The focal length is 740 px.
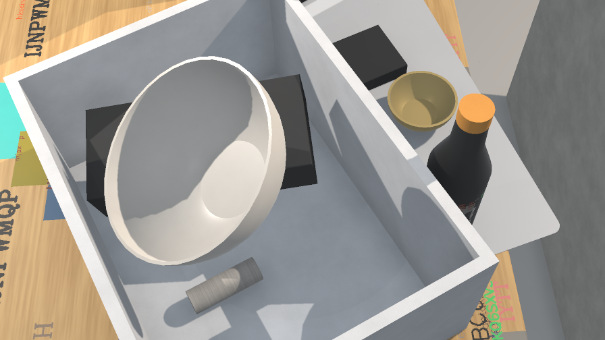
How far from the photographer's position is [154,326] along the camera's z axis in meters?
0.76

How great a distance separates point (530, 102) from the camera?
5.641ft

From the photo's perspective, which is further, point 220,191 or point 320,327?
point 320,327

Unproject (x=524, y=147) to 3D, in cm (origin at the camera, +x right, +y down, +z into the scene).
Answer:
(53.9, -5.5, 178.2)

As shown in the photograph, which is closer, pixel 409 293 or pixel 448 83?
pixel 409 293

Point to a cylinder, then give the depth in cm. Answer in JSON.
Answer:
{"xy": [224, 285], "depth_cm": 75.5}

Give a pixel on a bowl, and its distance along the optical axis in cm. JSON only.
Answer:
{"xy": [422, 100], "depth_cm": 89.7}

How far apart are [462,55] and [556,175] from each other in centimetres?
74.1

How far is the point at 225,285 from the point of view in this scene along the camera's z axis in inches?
29.73

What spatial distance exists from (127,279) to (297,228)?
0.19 meters

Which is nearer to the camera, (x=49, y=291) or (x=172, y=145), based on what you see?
(x=172, y=145)

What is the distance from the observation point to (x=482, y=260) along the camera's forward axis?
23.95 inches

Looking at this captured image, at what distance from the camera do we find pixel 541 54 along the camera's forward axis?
1624 mm

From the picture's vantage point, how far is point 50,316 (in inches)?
30.47

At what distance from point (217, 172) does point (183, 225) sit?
6.0cm

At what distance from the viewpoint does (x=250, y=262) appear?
0.77 meters

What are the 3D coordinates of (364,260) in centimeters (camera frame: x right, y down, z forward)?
(6.7, 9.7, 79.2)

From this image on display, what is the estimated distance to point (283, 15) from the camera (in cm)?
79.4

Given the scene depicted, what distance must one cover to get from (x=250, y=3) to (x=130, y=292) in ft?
1.11
